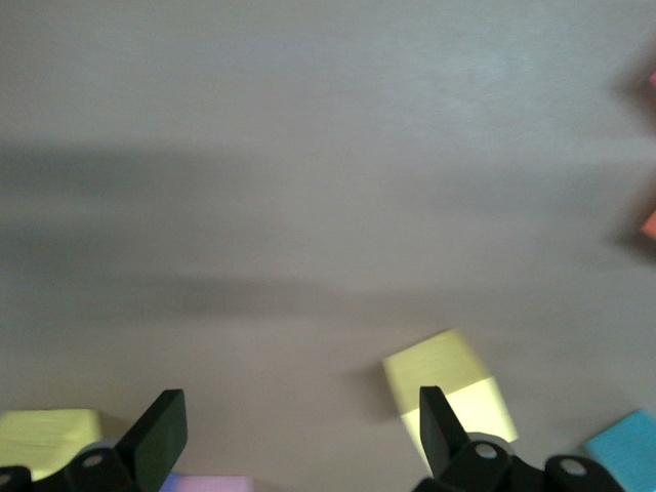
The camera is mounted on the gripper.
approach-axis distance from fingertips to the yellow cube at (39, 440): 0.111 meters
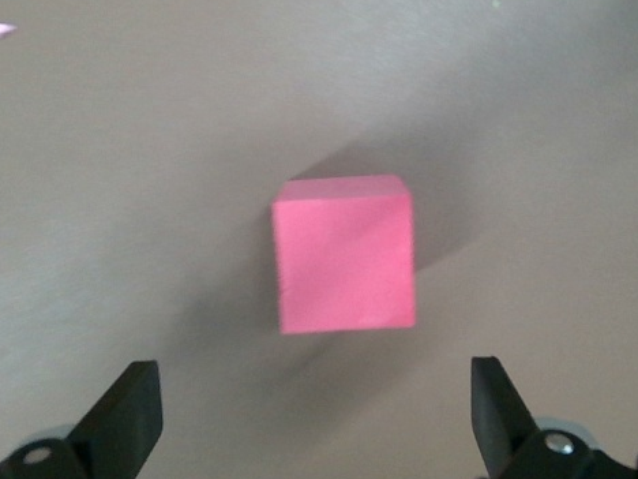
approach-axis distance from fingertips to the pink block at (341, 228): 0.065 meters
